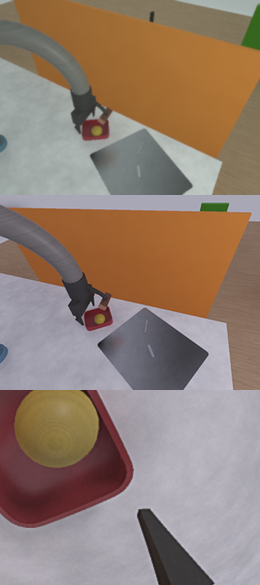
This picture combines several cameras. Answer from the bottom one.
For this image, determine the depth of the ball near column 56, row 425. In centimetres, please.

8.2

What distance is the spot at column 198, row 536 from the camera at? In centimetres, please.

25.0

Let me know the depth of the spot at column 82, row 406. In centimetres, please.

8.8

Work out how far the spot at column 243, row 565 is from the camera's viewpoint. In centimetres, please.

38.2

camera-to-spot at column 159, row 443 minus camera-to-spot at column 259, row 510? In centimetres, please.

-11.1

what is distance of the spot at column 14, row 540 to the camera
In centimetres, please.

18.1

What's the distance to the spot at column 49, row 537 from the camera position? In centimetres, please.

18.7

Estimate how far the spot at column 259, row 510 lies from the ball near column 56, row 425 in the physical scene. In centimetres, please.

28.5

